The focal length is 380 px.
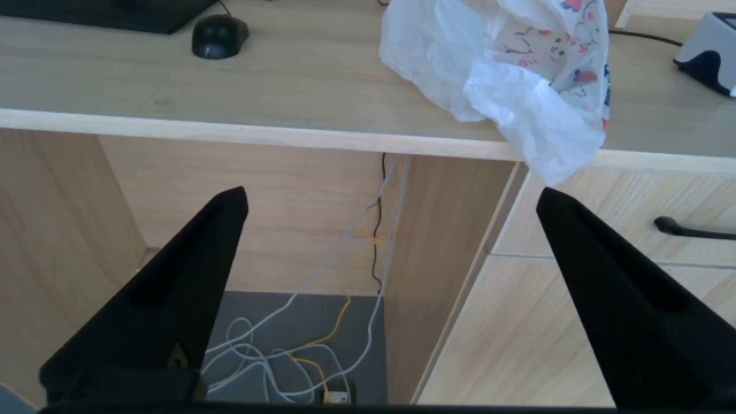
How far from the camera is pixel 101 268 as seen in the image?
89.5 cm

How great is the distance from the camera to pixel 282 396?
1044 millimetres

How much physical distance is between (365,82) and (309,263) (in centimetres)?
83.4

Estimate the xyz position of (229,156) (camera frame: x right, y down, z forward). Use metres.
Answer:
(-0.323, -0.131, 0.876)

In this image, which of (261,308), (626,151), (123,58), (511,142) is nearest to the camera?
(511,142)

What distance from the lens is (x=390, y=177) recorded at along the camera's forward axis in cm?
90.4

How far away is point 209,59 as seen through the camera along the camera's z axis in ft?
1.322

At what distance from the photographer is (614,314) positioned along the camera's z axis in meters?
0.094

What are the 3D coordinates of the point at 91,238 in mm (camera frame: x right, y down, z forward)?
(-631, 58, 850)

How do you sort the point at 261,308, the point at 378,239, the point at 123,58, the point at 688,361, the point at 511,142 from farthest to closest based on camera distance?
the point at 261,308 > the point at 378,239 > the point at 123,58 > the point at 511,142 > the point at 688,361

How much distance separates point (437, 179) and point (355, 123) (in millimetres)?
344

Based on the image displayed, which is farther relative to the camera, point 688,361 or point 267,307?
point 267,307

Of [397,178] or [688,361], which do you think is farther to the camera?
[397,178]

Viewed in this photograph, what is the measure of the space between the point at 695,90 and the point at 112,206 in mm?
1123

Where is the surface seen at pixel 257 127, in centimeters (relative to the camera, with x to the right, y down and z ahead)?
(-9.1, -7.1, 30.9)

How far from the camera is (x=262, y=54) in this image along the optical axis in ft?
1.393

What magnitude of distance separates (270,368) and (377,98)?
37.71 inches

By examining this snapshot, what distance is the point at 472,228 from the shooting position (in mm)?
478

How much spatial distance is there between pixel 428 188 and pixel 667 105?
0.371 metres

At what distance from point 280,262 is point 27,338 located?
1.927ft

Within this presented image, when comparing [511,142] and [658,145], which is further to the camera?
[658,145]

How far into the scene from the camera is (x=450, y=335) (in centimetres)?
55.4

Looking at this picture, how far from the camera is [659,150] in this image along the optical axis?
13.33 inches
